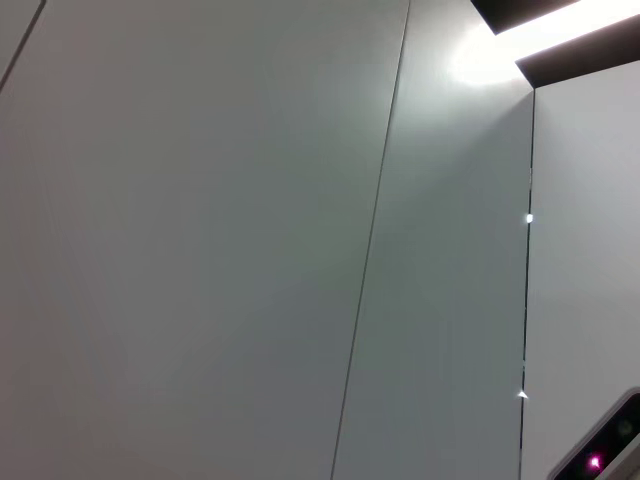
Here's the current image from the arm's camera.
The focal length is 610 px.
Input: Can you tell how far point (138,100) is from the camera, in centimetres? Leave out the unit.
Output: 50.5
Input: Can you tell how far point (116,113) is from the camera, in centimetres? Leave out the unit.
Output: 48.9
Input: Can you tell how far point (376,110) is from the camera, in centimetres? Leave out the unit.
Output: 74.3
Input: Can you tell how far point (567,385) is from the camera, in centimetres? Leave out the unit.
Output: 90.8
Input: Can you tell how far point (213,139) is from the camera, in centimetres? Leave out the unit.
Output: 55.2
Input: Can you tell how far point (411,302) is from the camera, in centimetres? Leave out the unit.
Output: 74.6
